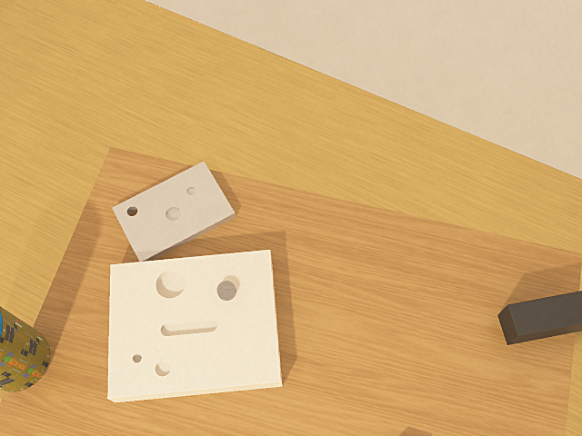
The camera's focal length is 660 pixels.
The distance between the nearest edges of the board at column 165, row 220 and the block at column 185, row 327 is 5mm.
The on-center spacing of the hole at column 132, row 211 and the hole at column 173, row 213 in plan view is 46mm.
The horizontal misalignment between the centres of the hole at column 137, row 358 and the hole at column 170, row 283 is 81mm.
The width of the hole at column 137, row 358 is 9mm.
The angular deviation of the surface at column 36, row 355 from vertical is 0°.
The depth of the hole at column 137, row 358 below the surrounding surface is 8mm.
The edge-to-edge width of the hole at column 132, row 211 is 12mm.
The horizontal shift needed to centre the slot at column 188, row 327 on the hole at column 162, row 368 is 46mm.
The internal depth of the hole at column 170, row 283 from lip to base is 9mm.
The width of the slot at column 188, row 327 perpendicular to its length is 13mm.
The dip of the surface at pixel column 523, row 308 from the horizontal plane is 0°.
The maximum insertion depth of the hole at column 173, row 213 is 4mm.
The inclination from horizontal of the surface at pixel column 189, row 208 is 0°.
